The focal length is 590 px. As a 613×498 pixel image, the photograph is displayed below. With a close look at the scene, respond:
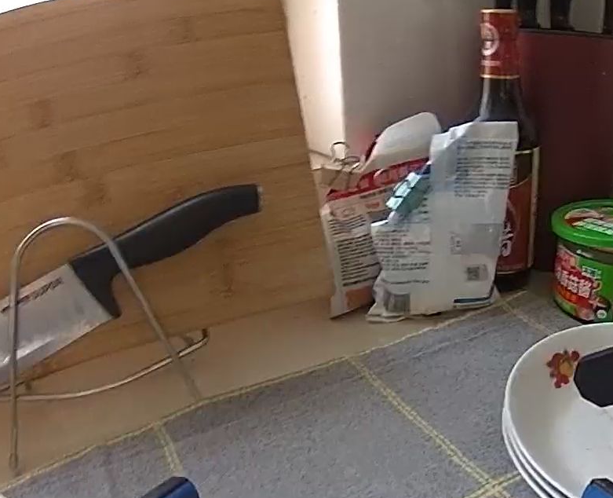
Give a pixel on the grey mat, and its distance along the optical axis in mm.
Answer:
(351,446), 339 mm

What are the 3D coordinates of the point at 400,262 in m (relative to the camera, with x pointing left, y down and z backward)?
(-0.073, 0.010, -0.454)

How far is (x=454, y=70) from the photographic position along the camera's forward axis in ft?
1.77

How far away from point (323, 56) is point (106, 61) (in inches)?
8.49

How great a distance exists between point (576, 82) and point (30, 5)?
443 mm

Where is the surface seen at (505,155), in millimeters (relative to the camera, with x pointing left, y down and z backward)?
(-153, -77, -440)

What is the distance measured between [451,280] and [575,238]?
105mm

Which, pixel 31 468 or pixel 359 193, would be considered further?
pixel 359 193

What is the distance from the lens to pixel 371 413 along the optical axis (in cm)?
36.5

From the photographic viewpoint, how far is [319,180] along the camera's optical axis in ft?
1.60

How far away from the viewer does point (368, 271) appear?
1.583 ft

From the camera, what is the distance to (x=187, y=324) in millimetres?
386

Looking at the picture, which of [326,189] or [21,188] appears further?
[326,189]

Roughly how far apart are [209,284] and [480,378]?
0.646ft

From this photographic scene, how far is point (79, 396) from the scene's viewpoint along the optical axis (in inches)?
16.37

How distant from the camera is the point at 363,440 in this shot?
342 mm

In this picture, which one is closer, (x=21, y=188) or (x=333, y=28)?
(x=21, y=188)

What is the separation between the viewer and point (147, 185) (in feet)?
1.25
